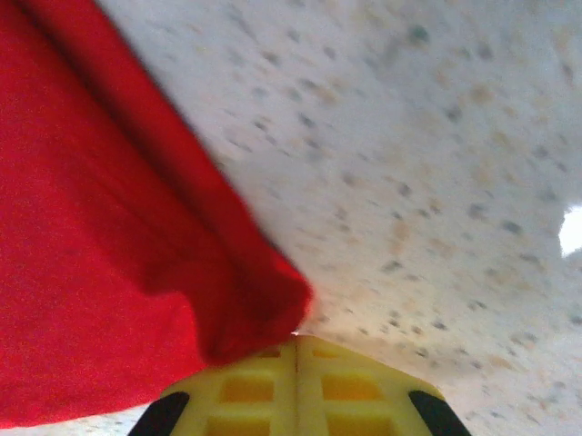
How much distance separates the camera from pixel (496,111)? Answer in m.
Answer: ~0.061m
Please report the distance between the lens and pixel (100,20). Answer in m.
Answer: ~0.078m
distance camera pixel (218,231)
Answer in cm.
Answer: ~8.8cm
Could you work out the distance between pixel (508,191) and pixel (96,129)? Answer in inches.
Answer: ~3.7in
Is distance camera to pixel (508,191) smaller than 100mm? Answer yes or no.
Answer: Yes
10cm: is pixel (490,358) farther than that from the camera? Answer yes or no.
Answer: No
